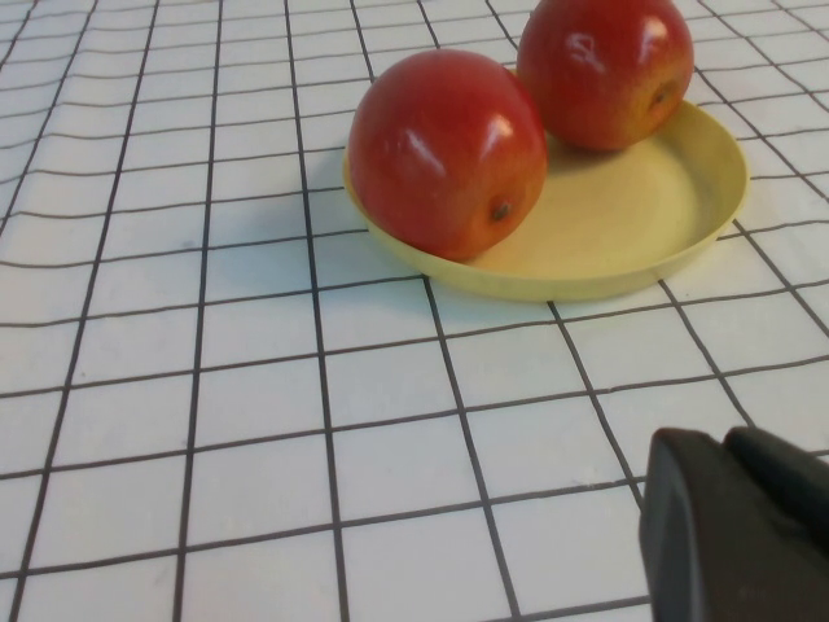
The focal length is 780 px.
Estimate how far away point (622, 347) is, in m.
0.29
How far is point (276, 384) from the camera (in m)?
0.28
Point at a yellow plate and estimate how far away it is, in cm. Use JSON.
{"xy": [617, 220], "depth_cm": 34.5}
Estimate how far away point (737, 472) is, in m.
0.10
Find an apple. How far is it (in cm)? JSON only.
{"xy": [447, 141], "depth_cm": 27.9}
